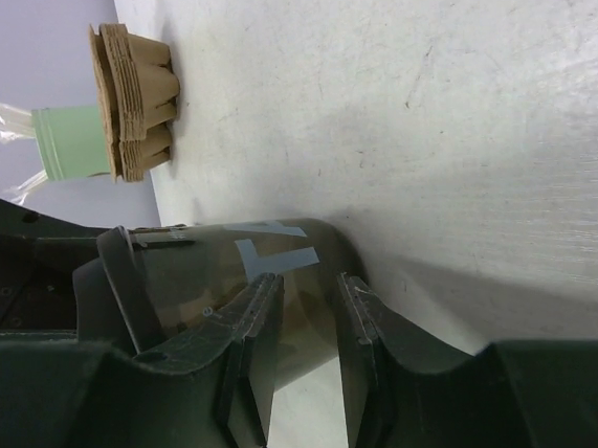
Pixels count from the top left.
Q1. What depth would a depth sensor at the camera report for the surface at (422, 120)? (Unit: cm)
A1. About 13.2 cm.

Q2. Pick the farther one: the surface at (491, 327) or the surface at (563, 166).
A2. The surface at (491, 327) is deeper.

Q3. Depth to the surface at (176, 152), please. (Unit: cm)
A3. About 51.2 cm.

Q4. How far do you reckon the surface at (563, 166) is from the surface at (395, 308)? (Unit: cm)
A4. Close to 8.9 cm.

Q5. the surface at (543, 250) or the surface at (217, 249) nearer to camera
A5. Closer: the surface at (543, 250)

